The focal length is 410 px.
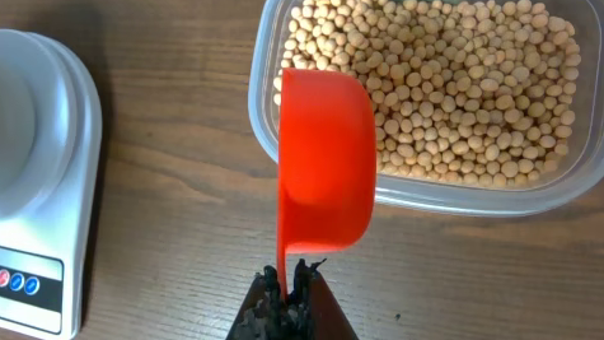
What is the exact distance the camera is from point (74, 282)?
280mm

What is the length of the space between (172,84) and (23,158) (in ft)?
0.362

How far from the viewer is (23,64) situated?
0.893 feet

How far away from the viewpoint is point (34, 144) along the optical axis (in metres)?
0.268

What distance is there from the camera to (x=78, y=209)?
278mm

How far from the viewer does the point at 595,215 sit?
9.20 inches

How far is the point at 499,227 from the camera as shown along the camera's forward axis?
0.798 ft

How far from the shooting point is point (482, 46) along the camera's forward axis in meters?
0.205

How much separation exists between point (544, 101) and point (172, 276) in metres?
0.245

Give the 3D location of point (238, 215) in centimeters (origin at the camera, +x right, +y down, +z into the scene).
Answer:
(-4.3, 3.1, 27.6)

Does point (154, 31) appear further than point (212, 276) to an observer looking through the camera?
Yes

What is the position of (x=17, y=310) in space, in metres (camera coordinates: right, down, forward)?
(-0.209, 0.103, 0.291)

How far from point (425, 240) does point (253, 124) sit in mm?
126

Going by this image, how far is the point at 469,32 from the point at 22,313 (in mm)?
346

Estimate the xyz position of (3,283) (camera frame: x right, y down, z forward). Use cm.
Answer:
(-22.2, 8.4, 29.3)

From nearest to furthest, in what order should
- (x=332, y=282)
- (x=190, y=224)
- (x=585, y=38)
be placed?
(x=585, y=38)
(x=332, y=282)
(x=190, y=224)

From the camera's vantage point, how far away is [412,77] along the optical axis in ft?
0.665

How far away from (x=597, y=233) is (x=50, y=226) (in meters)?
0.341

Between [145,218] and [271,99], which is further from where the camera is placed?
[145,218]

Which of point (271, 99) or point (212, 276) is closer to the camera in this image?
point (271, 99)

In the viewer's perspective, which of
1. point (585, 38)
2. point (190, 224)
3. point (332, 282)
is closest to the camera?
point (585, 38)

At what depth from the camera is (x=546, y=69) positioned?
0.196 meters

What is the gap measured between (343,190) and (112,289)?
258 millimetres
